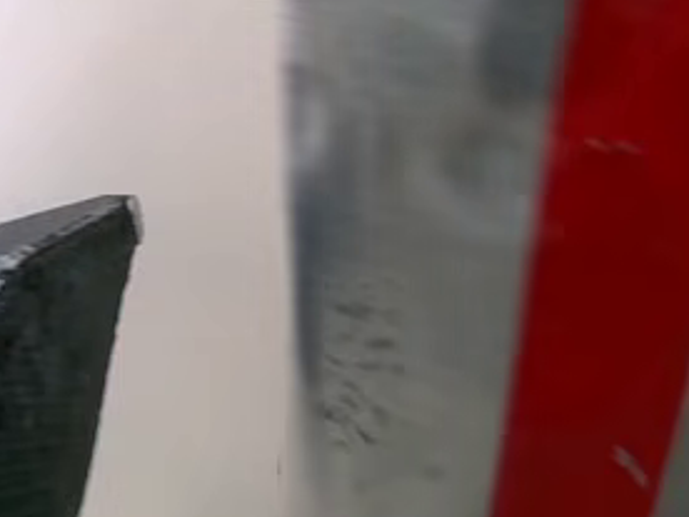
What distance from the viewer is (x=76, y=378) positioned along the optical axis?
0.269 ft

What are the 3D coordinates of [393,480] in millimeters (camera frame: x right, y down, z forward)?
(4, 17, 76)

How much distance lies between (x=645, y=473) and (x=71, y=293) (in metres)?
0.046

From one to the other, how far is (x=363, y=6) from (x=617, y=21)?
0.052ft

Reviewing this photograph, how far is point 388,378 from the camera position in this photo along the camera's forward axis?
0.071m

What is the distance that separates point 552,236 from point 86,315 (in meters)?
0.043

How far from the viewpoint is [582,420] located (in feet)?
0.215

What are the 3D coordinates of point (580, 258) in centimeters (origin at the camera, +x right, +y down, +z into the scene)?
(1.4, 0.0, 6.0)

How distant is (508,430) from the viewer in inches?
2.67

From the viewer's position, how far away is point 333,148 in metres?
0.065

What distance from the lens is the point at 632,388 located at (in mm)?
64

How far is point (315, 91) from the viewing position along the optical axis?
6.5 centimetres

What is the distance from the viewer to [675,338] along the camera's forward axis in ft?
0.201

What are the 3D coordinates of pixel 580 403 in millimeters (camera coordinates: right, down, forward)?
(15, 9, 65)

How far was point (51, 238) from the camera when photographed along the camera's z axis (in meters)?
0.079
